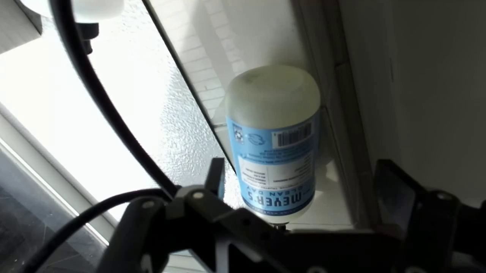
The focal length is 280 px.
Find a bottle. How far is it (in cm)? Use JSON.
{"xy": [272, 98], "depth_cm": 17.3}
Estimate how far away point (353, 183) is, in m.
0.316
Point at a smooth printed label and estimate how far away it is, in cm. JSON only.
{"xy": [275, 152], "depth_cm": 18.1}
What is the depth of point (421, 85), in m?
0.286
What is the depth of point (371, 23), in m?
0.258
